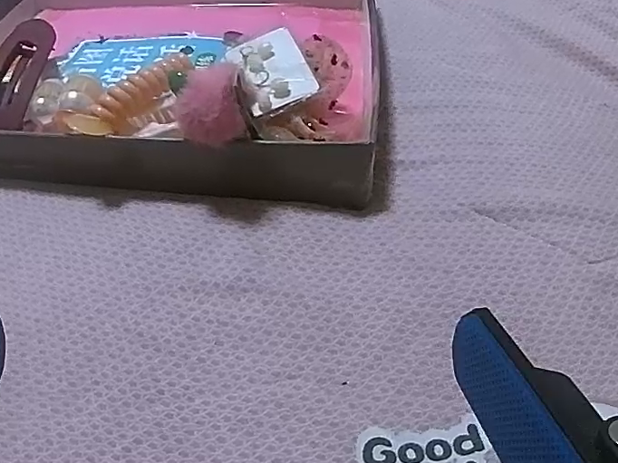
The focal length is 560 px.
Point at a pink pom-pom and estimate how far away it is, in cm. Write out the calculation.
Location: (210, 110)
Endpoints: (204, 68), (213, 145)
Apparent span = sqrt((213 - 204)^2 + (145 - 68)^2) = 78 px
True span ≈ 3.5 cm
Distance = focal length * true span / apparent span = 560 * 3.5 / 78 = 25.1 cm
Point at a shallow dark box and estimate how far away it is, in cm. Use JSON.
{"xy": [285, 171], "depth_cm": 26.2}
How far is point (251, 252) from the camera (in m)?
0.249
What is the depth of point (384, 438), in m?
0.176
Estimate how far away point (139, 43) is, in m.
0.408
